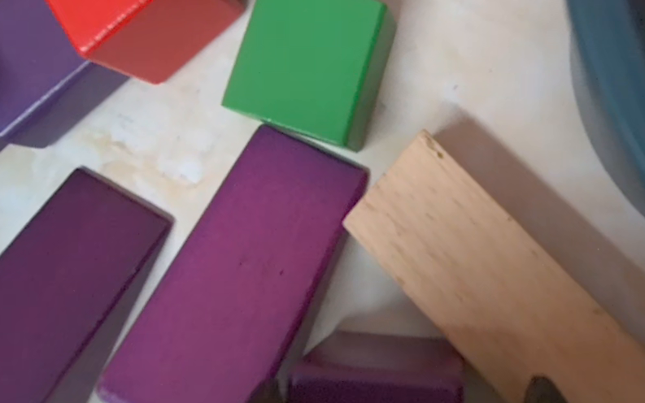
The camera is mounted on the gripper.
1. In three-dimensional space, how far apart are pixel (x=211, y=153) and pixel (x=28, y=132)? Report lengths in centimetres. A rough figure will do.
~4 cm
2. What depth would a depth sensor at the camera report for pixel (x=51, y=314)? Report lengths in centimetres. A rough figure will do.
Maybe 13 cm.
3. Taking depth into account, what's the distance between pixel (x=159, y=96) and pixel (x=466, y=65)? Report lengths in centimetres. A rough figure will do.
Roughly 8 cm in a straight line.
